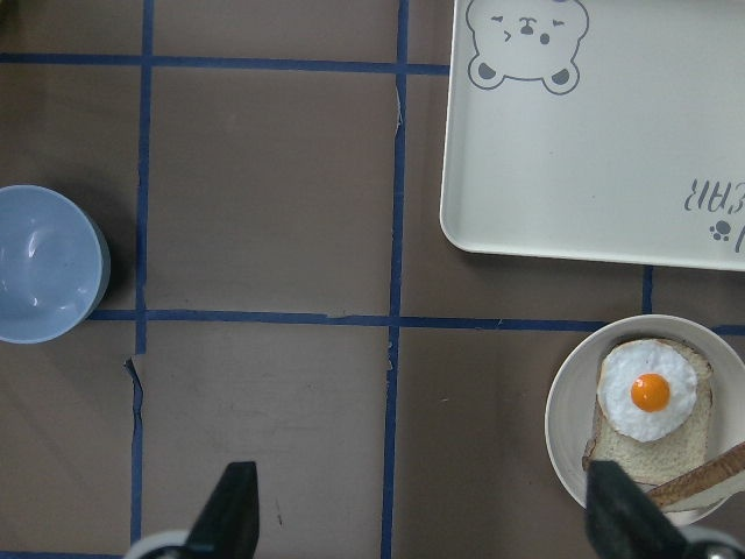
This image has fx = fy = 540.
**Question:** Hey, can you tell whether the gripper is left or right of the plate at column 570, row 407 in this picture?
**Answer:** left

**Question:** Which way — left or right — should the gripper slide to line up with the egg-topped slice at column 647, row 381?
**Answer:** right

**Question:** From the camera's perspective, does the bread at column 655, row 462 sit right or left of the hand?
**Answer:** right

